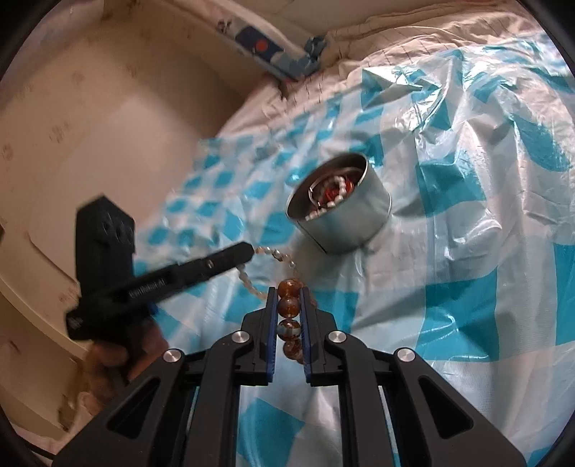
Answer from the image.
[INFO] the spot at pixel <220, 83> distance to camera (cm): 105
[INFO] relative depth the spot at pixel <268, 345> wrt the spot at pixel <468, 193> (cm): -5
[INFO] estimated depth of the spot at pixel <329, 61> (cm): 71
